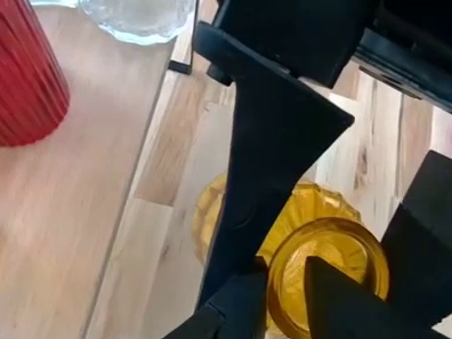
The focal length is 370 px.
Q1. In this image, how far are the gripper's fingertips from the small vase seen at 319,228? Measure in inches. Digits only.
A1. 0.6

